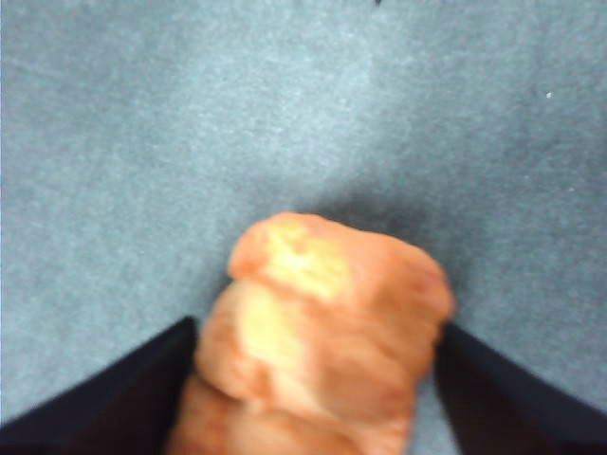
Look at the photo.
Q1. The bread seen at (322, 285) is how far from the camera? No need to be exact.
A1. 0.10m

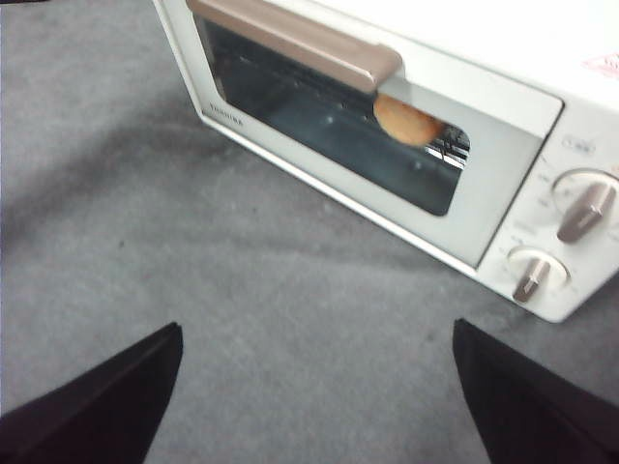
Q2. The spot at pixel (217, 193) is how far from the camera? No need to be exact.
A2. 0.42m

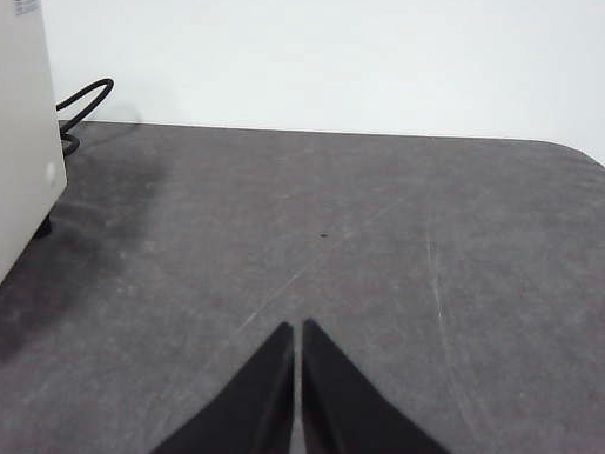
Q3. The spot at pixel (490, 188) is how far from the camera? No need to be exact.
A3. 0.58m

